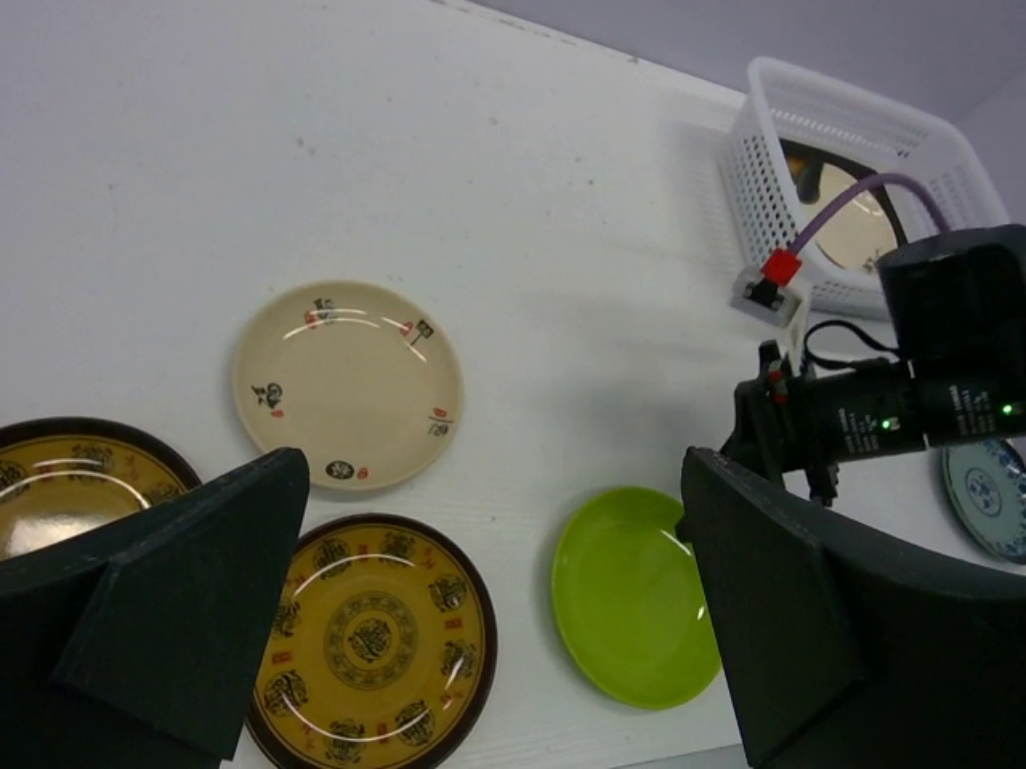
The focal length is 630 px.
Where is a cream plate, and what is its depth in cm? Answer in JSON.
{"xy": [347, 377], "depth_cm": 42.4}
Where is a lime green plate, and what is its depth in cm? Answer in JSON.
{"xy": [629, 599], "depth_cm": 44.2}
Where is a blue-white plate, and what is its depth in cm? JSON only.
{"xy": [985, 473], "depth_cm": 66.4}
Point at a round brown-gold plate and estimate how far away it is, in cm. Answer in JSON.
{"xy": [375, 673], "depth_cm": 36.2}
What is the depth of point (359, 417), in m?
0.417
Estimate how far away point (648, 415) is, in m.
0.516
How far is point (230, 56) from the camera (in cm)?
49.1
